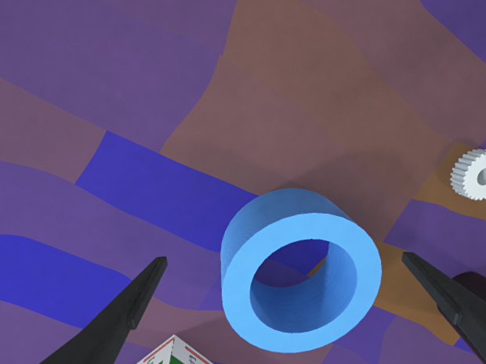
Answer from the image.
Ranking the spot at (416, 229) and the spot at (193, 79) by depth, the farther comes out as the spot at (416, 229).
Ranking the spot at (212, 86) and the spot at (72, 313) by depth, the farther comes out as the spot at (72, 313).
Ranking the spot at (220, 319) and the spot at (160, 168) by depth, the farther comes out as the spot at (220, 319).
The spot at (416, 229) and the spot at (72, 313) sit about 30.2 centimetres from each other.
The camera's distance to the spot at (354, 127) comes out to 19.5 centimetres.
The direct distance between the spot at (354, 127) and the spot at (160, 168) works out to 14.9 centimetres.
